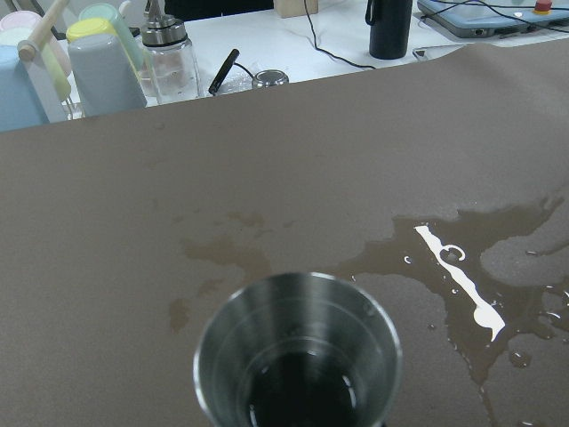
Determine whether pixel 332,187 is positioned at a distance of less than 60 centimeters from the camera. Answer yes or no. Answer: yes
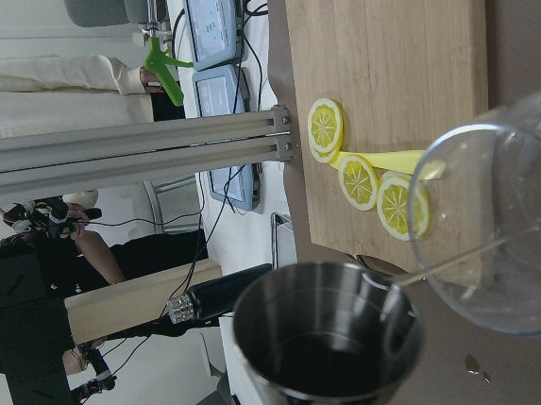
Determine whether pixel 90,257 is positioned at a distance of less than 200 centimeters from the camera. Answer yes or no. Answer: yes
